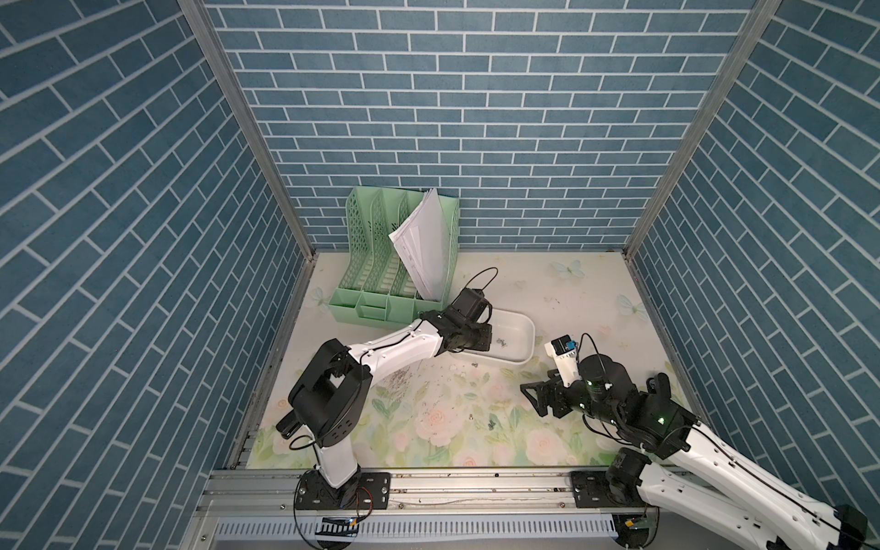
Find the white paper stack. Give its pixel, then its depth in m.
(424, 241), 0.931 m
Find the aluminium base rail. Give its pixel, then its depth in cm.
(431, 509), 73.3 cm
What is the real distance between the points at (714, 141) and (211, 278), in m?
1.281
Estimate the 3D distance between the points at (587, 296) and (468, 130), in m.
0.639
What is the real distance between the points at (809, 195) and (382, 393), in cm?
101.3
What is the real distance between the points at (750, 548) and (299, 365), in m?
1.001
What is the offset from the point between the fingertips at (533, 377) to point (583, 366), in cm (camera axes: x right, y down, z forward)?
4.8, -6.7, -16.9
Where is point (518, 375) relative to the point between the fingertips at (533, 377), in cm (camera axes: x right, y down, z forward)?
0.3, 4.9, 19.2
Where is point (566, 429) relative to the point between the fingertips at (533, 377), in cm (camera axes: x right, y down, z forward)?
10.5, 15.8, 9.9
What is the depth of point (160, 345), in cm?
63.3
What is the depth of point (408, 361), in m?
0.575
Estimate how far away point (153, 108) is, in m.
0.617
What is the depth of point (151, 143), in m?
0.613
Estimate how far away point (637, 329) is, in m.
1.039
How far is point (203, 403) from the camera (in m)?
0.746
